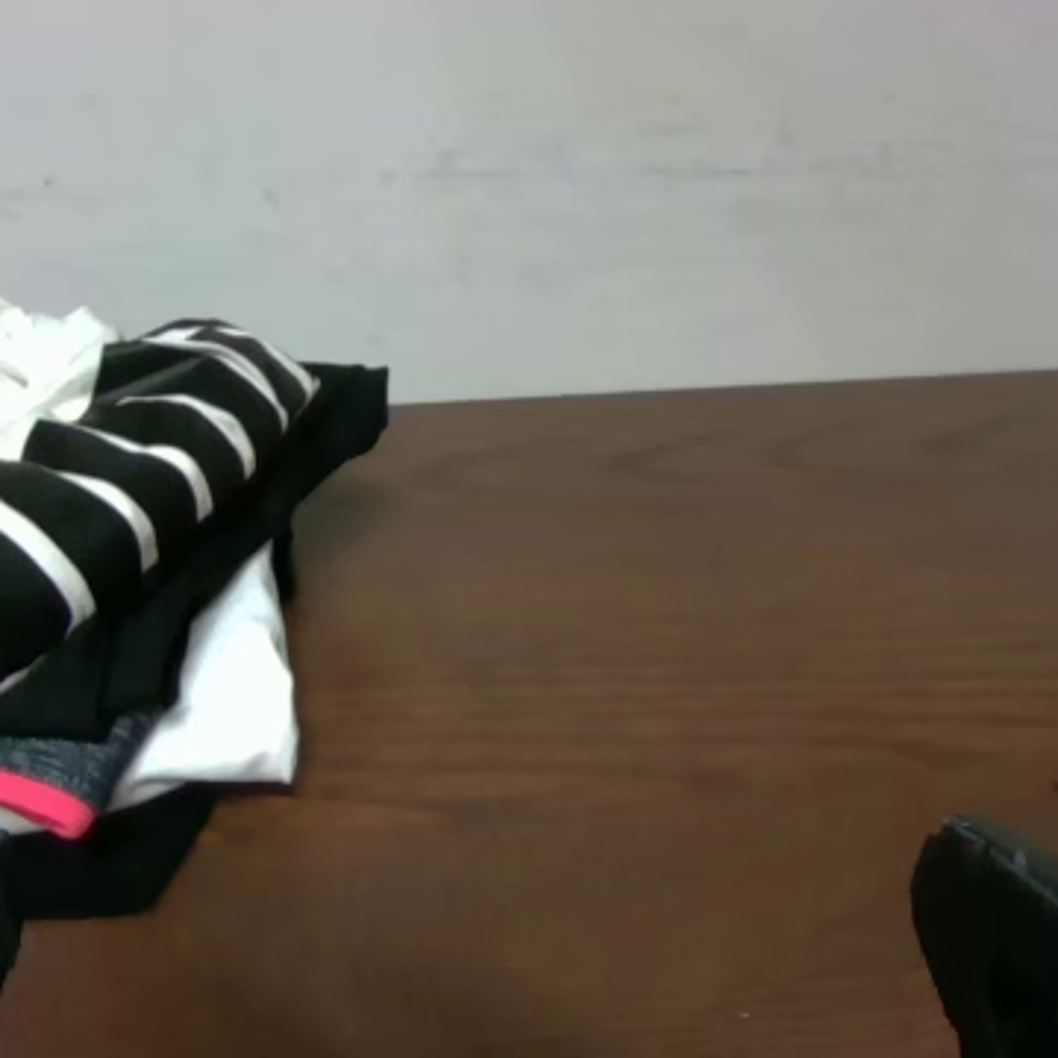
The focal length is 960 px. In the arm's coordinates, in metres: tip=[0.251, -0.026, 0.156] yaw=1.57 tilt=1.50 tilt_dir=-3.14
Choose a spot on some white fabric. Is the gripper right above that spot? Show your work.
White fabric: pixel (221, 739)
Where the gripper would land: below the picture
Error right in the picture: about -0.078 m
Error up in the picture: about 0.162 m
Picture right, in the arm's axes = (cos(yaw), sin(yaw)) = (cos(1.57), sin(1.57)) = (0.001, 1.000)
Picture up, in the arm's axes = (-sin(yaw), cos(yaw)) = (-1.000, 0.001)
Move = error right * picture right + error up * picture up = -0.078 * (0.001, 1.000) + 0.162 * (-1.000, 0.001) = (-0.162, -0.078) m
New position = tip + move = (0.251, -0.026) + (-0.162, -0.078) = (0.089, -0.104) m
Length of the move = sqrt((-0.162)^2 + (-0.078)^2) = 0.180 m
Lined up (within 0.02 m)? 0.180 >= 0.02, so no
